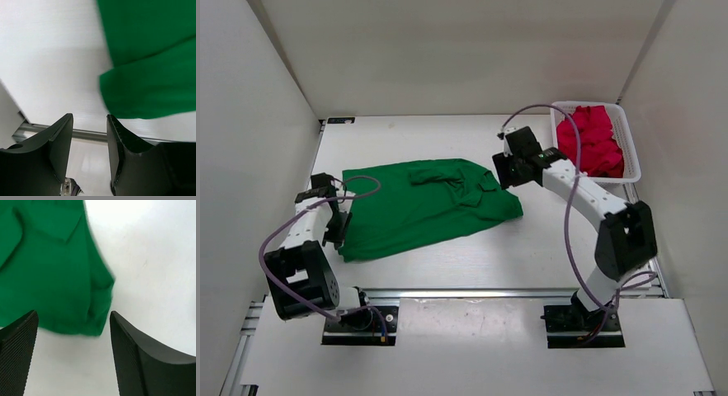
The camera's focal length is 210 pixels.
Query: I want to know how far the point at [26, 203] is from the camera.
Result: ~23.0 centimetres
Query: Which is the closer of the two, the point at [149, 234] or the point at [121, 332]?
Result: The point at [121, 332]
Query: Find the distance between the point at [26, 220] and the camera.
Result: ~23.6 centimetres
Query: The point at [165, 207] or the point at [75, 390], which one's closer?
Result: The point at [165, 207]
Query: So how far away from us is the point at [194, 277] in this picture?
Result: ~27.6 centimetres
